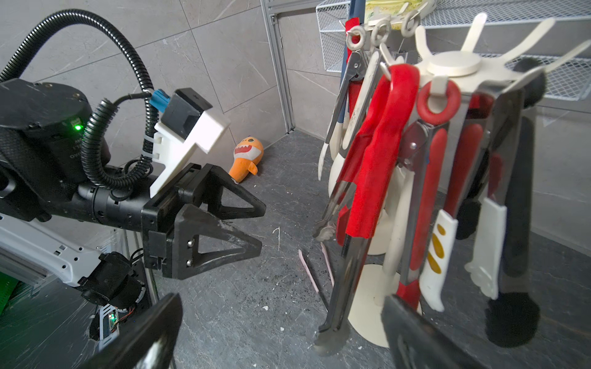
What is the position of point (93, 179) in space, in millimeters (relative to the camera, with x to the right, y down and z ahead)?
(-160, -4, 173)

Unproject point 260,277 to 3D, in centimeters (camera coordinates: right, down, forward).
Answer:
(-5.8, 20.5, 48.8)

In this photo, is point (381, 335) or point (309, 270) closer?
point (381, 335)

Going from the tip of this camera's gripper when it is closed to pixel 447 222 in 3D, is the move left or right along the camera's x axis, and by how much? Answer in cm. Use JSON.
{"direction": "right", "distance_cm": 11.3}

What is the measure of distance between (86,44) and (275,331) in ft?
2.50

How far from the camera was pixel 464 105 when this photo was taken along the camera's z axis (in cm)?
12.3

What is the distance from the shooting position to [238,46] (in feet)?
2.37

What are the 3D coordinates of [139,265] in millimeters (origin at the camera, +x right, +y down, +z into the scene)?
(-407, 212, 582)

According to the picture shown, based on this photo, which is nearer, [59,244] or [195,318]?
[59,244]

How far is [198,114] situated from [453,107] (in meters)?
0.17

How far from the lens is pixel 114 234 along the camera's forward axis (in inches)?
27.41

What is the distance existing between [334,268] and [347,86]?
35.5 centimetres

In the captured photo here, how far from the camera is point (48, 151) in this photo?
15.9 cm

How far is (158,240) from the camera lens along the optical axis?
6.80 inches

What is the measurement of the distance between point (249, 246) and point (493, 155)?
0.19 m

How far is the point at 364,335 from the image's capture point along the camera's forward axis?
0.37 metres

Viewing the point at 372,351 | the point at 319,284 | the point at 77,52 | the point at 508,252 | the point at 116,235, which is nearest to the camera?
the point at 508,252

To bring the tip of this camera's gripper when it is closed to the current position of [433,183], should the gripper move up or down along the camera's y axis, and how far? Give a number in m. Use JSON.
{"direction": "up", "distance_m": 0.052}

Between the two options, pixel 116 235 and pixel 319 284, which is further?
pixel 116 235

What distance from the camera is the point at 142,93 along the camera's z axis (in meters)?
0.17

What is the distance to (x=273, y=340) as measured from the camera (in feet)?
1.30

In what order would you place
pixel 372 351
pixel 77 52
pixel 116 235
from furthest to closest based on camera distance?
pixel 116 235 → pixel 77 52 → pixel 372 351

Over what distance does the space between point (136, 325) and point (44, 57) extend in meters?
0.72

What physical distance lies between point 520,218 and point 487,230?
20 millimetres

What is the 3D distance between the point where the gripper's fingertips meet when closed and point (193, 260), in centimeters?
12.7

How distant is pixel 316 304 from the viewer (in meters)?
0.42

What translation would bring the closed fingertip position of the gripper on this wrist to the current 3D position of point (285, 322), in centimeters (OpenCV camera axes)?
(0.0, 20.6, 31.8)
